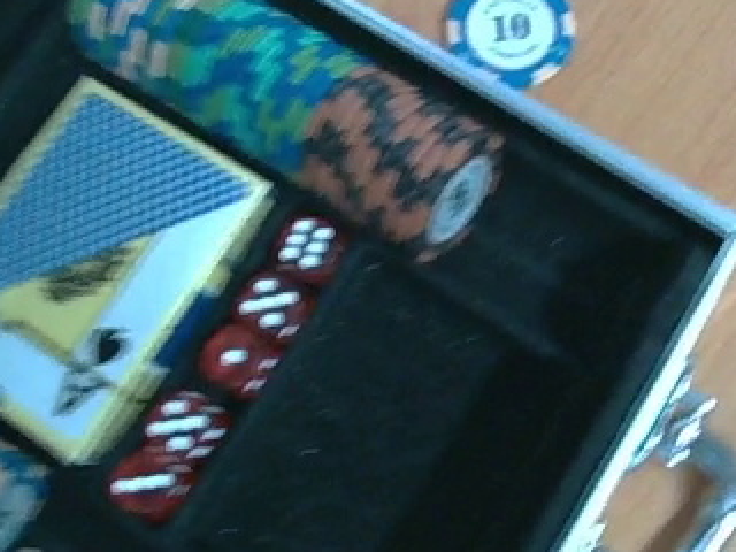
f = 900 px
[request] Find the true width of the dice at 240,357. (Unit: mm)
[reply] 19 millimeters.
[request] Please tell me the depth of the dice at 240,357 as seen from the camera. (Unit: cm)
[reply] 24.8 centimeters.
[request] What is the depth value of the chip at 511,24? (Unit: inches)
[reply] 11.1 inches.
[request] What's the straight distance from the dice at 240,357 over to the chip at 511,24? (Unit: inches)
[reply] 5.3 inches.
